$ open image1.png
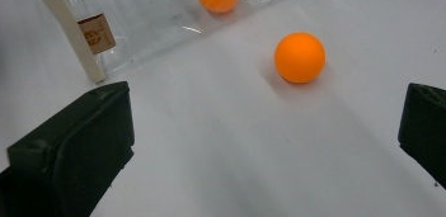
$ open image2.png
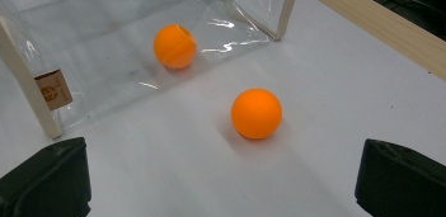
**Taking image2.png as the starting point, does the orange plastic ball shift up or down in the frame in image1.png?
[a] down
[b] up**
b

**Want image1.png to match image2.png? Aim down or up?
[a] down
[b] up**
b

